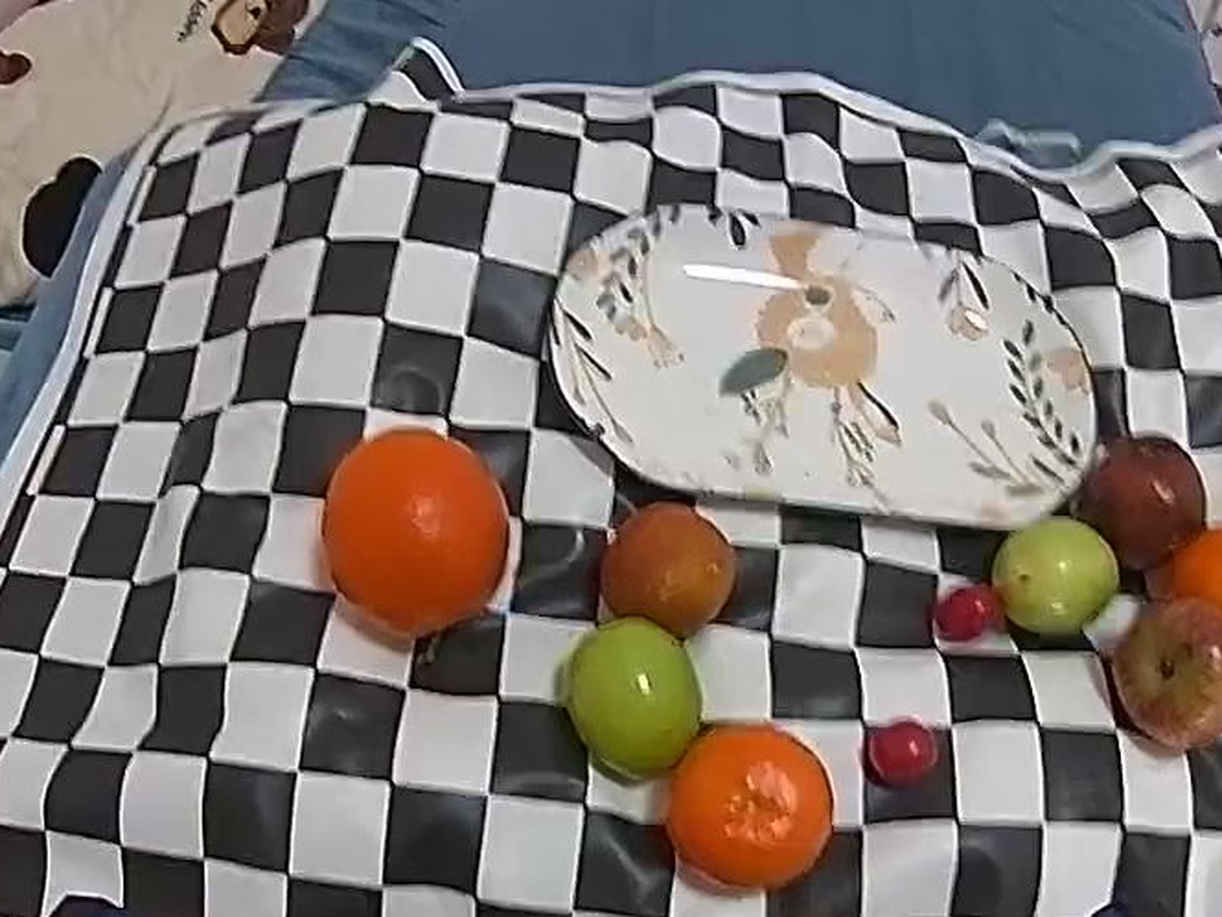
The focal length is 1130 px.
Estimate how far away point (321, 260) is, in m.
0.522
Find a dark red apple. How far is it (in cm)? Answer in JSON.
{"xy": [1143, 503], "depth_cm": 49.1}
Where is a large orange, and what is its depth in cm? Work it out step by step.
Pixel: (416, 534)
Opposite edges: (401, 638), (427, 430)
Size in pixels = √((427 - 401)² + (638 - 430)²) = 210 px
Physical size ≈ 8.5 cm
Distance from the camera = focal length × physical size / size in pixels = 1130 × 8.5 / 210 = 45.7 cm
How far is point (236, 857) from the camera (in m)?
0.435
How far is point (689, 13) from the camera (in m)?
1.223
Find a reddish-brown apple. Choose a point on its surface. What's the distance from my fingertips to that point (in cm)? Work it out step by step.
Where the fingertips would meet: pixel (599, 866), depth ≈ 13.1 cm
Reddish-brown apple: pixel (668, 568), depth ≈ 45.9 cm
Forward = object depth - fingertip depth = 45.9 - 13.1 = 32.8 cm
Right of the fingertips ≈ 2.8 cm
Down from the fingertips ≈ -3.6 cm
Distance = √(forward² + right² + down²) = √(32.8² + 2.8² + (-3.6)²) = 33.1 cm
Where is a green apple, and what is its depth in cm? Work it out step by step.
Pixel: (632, 696)
Opposite edges: (601, 624), (667, 774)
Size in pixels = √((667 - 601)² + (774 - 624)²) = 164 px
Physical size ≈ 6.4 cm
Distance from the camera = focal length × physical size / size in pixels = 1130 × 6.4 / 164 = 44.1 cm
